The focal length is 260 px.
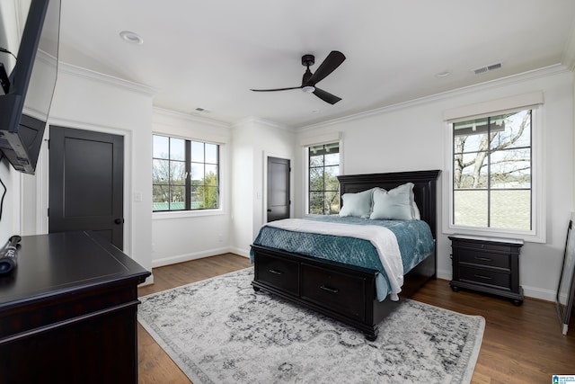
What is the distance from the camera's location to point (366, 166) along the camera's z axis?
15.0ft

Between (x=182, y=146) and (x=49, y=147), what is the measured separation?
203cm

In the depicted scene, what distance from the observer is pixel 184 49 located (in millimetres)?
2586

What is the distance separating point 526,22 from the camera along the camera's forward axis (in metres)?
2.18

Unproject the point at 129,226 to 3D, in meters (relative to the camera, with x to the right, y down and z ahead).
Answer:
(-2.03, 0.44, 3.37)

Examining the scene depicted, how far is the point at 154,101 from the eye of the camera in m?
4.01

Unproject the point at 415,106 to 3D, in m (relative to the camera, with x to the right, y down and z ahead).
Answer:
(1.97, -1.31, 4.00)

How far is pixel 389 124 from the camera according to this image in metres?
4.30

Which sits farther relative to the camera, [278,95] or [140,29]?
[278,95]

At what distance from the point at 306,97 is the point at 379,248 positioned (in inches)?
100

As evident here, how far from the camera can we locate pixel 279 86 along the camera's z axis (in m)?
3.46

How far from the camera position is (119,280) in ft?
2.78

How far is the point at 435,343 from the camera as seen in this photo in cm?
213

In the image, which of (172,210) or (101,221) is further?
(172,210)

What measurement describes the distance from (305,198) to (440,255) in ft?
8.95

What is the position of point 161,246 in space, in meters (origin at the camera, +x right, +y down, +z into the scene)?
(-2.10, 0.91, 4.33)

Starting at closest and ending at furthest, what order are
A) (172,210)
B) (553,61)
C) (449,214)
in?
(553,61) → (449,214) → (172,210)

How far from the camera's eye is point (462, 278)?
323 cm

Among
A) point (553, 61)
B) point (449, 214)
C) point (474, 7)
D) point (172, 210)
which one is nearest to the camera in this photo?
point (474, 7)

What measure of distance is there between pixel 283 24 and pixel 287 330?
2.63 meters

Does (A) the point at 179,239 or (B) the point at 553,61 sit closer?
(B) the point at 553,61

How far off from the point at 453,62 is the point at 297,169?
3.43 metres

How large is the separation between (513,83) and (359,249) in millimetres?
2966
